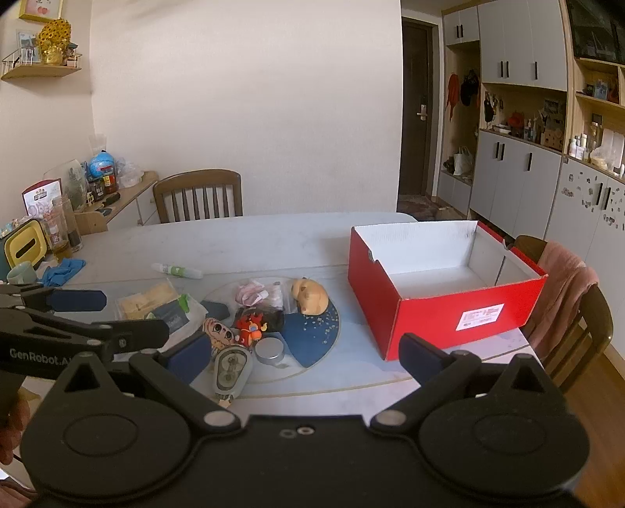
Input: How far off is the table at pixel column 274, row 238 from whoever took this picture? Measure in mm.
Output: 661 millimetres
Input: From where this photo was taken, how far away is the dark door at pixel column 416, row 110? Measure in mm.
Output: 2558 millimetres
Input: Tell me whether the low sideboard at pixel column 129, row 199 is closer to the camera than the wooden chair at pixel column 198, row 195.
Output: yes
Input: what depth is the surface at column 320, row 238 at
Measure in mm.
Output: 655 millimetres
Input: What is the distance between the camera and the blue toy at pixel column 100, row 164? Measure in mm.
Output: 1026 millimetres
